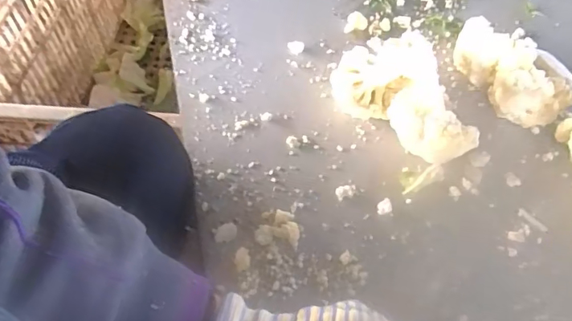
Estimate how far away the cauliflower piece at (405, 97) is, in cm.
45.4
